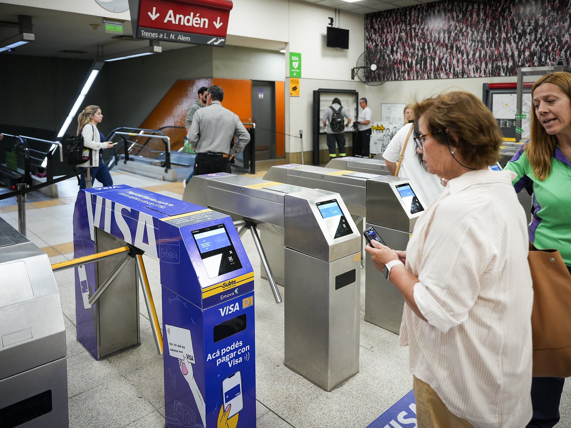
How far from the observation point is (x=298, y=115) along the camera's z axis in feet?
28.7

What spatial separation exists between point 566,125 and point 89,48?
457 inches

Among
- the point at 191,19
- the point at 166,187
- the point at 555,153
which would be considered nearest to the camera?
the point at 555,153

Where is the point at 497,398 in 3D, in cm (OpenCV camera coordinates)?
(47, 40, 101)

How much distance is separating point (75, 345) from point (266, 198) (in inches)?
53.0

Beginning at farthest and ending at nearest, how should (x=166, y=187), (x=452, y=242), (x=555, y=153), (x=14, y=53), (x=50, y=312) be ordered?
(x=14, y=53) > (x=166, y=187) > (x=555, y=153) > (x=50, y=312) > (x=452, y=242)

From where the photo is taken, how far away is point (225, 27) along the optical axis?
4707 mm

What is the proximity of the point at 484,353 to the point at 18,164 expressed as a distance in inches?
347

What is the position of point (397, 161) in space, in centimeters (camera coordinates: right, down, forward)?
(69, -32, 285)

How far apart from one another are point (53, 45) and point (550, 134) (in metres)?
11.6

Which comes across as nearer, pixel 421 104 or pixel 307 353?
pixel 421 104

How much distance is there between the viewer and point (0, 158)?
11792 mm

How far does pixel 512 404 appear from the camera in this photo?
40.3 inches

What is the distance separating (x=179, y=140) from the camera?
1059 cm

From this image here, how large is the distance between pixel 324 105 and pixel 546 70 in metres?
4.04

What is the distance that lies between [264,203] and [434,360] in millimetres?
1438

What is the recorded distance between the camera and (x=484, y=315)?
973mm

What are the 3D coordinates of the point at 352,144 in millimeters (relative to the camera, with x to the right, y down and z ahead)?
(1445, -1499, 9923)

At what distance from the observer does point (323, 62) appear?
8.98 m

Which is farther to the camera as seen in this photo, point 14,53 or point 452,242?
point 14,53

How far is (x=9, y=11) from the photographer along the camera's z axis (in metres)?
6.66

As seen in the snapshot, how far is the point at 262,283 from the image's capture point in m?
3.54

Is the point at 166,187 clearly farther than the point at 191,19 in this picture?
Yes
